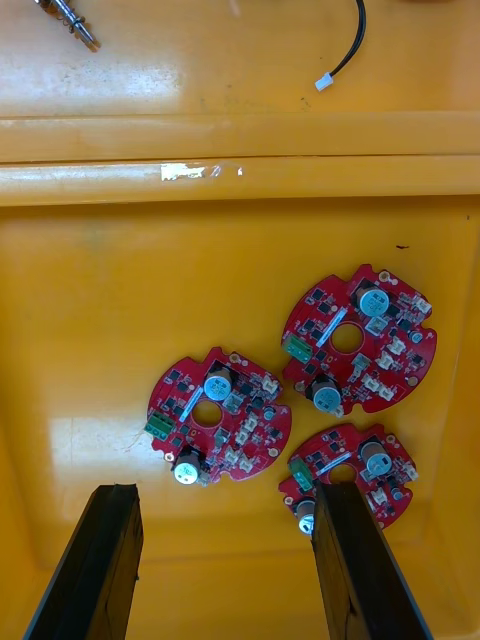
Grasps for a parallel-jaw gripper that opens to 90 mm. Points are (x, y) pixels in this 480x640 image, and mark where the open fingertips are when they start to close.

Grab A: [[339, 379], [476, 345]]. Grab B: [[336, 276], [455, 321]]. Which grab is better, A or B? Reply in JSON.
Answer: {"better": "B", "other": "finger_hits_object"}

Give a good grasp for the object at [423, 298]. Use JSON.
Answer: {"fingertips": [[374, 419], [445, 300]]}

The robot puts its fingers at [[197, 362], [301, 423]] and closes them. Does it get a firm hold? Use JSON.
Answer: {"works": true}

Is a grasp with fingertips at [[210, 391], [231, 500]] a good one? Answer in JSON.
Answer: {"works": false, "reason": "finger_hits_object"}

